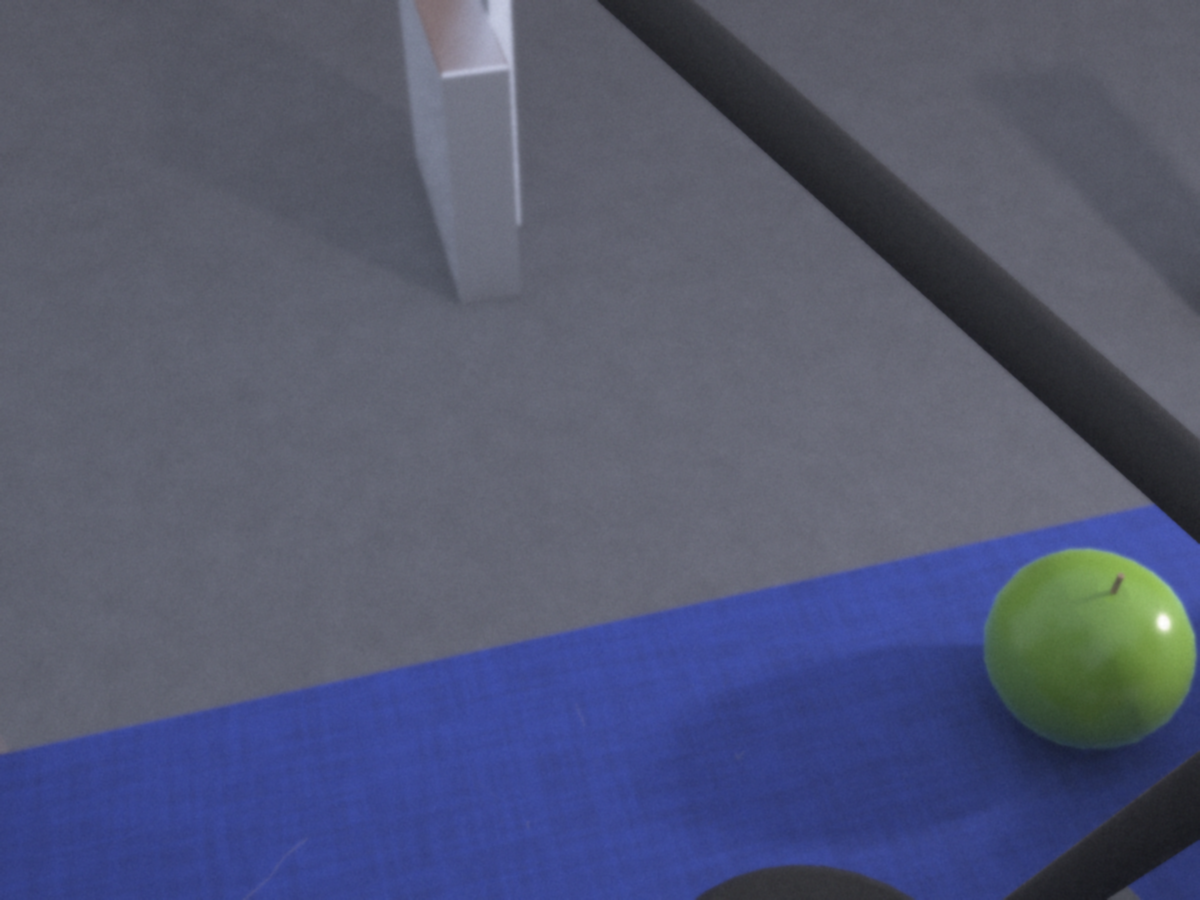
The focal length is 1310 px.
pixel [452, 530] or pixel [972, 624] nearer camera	pixel [972, 624]
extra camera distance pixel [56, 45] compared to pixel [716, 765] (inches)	85.3
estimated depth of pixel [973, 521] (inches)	71.7
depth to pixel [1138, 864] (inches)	9.9
